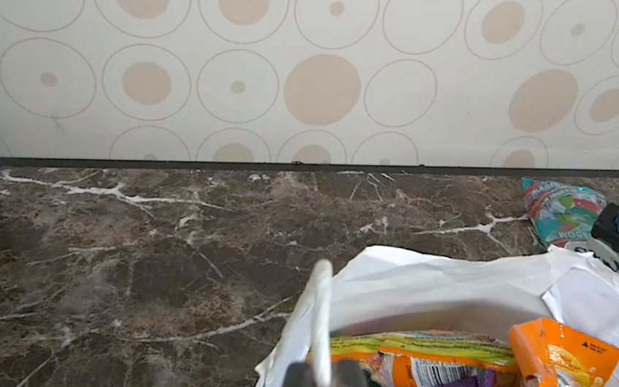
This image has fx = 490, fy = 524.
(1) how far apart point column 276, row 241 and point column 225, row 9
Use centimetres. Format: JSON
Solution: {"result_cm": 26}
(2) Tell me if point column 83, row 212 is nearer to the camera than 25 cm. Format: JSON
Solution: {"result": false}
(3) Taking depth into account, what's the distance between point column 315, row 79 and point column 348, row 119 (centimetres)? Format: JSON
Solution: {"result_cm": 8}
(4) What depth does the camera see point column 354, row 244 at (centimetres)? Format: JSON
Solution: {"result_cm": 60}
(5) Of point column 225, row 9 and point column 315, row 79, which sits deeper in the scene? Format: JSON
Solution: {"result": "point column 315, row 79"}
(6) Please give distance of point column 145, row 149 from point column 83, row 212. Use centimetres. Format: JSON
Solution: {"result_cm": 12}
